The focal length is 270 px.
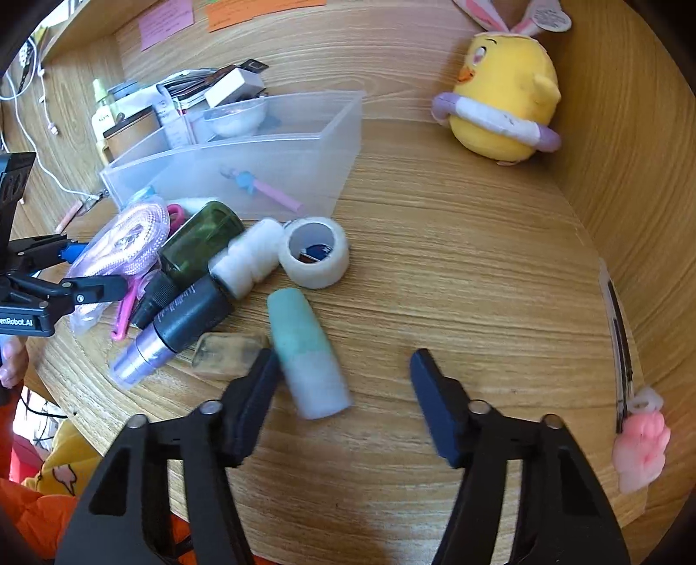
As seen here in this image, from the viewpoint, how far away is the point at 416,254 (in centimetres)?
17.3

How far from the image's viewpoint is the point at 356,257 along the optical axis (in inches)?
6.90

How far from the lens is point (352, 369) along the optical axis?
0.419 ft

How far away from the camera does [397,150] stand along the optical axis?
0.283 m

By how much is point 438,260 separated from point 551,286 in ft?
0.288

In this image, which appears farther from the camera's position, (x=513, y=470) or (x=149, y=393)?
(x=149, y=393)

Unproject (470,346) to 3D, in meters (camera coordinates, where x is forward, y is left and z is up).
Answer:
(0.129, -0.067, -0.030)

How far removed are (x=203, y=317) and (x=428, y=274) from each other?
134mm

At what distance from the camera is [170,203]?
209 mm

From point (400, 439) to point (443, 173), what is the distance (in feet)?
0.801

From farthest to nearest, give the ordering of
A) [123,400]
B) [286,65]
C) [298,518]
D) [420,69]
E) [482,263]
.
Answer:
[286,65] → [420,69] → [482,263] → [123,400] → [298,518]

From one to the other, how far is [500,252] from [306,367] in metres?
0.154

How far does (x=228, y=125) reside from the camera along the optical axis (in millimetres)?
285

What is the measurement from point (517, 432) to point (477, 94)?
0.289 m

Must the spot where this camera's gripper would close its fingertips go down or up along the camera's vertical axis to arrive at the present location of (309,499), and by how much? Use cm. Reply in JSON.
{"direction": "down", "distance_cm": 5.3}

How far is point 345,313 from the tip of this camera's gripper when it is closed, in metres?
0.030

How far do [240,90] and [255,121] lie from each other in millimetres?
106

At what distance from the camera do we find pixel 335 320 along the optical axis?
0.146m

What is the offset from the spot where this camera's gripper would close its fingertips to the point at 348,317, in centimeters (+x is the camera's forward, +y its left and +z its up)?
(1.7, -0.2, 2.1)

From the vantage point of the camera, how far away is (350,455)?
101 mm

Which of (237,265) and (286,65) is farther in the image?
(286,65)

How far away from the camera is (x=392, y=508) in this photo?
0.275ft

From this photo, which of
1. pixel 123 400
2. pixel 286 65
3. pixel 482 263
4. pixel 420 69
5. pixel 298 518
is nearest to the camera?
pixel 298 518

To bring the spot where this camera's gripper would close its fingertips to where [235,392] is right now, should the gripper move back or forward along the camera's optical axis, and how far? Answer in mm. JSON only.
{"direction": "back", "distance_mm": 48}

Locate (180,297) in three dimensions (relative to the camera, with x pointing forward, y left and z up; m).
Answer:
(0.128, 0.088, -0.004)

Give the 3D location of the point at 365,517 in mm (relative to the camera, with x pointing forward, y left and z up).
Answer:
(82, -10, -95)

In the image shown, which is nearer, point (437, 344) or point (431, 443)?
point (431, 443)
